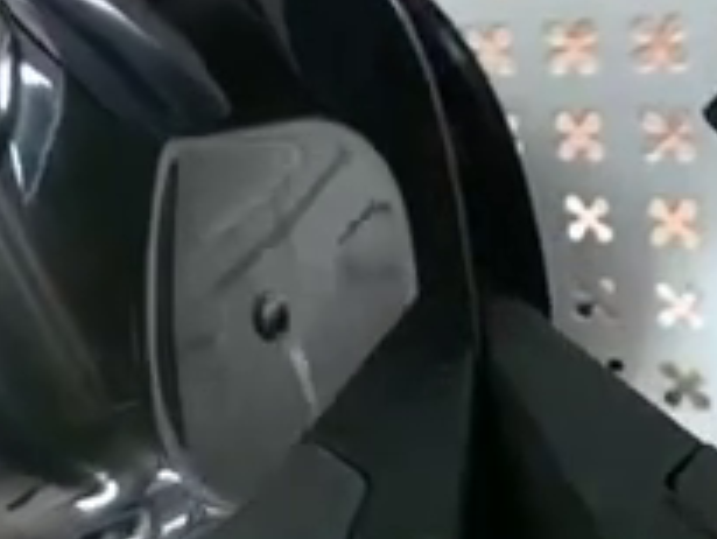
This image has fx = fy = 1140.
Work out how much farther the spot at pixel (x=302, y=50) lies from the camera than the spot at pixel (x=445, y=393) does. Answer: 4.0 cm
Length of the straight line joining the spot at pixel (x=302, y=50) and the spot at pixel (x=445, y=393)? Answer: 5.4 cm
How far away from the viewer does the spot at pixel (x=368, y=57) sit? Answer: 12.1 cm
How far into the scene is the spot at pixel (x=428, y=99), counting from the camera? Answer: 11.8 cm
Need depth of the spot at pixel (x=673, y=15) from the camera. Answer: 13.2 cm
